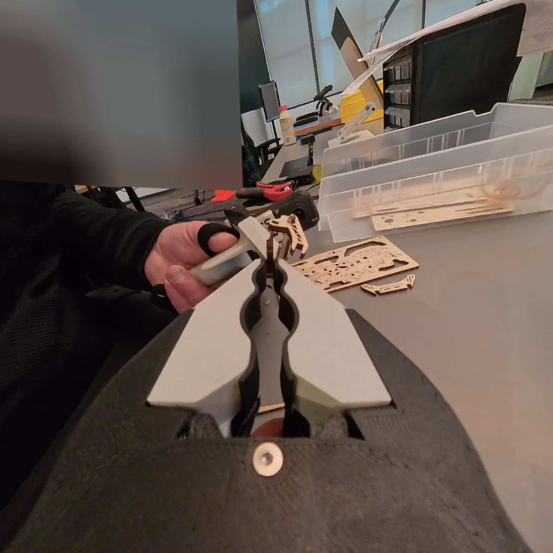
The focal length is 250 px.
**Question:** The thin dark-edged plywood strip near 269,249 is how far from the camera in m?
**Answer:** 0.141 m.

**Question:** am i right that the spot at 46,293 is further from camera than the spot at 478,347
**Answer:** Yep.

**Question:** How far into the scene is the grey table near 458,326, counting from the camera in m?
**Answer:** 0.218 m.

